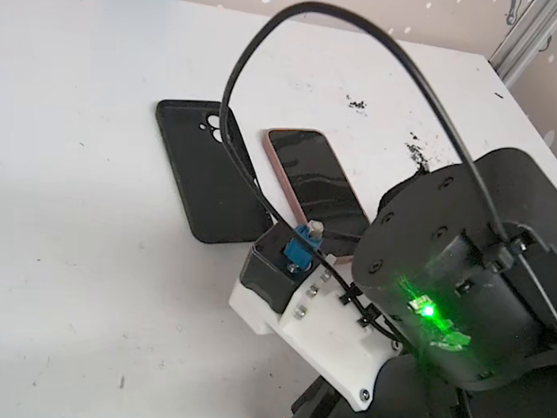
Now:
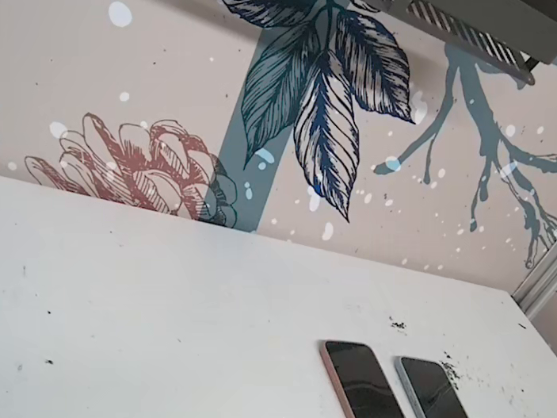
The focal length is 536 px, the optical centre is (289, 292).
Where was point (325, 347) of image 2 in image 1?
[269, 138]
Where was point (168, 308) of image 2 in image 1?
[63, 104]
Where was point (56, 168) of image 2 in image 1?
out of view
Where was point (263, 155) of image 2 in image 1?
out of view
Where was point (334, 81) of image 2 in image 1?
out of view
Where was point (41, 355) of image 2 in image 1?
out of view
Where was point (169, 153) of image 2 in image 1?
out of view
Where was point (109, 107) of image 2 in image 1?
out of view
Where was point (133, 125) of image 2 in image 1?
out of view
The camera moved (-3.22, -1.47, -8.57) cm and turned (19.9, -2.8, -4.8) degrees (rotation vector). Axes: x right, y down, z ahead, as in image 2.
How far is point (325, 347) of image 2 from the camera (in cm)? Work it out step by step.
In image 1: (269, 138)
Lens distortion: small, but non-square pixels can throw off triangulation
Estimated depth ~ 62.7 cm
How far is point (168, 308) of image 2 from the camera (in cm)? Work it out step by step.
In image 1: (63, 104)
Lens distortion: small, but non-square pixels can throw off triangulation
Estimated depth ~ 57.5 cm
